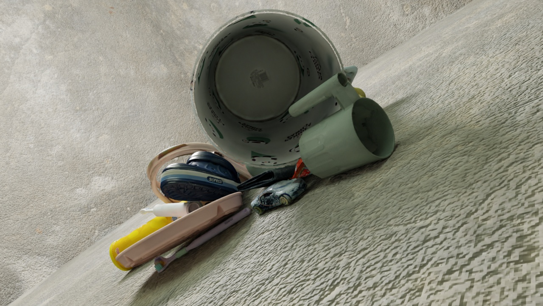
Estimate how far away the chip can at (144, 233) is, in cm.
82.6
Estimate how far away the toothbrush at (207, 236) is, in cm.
66.1
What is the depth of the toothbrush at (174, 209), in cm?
76.8
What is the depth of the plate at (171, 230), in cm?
65.8
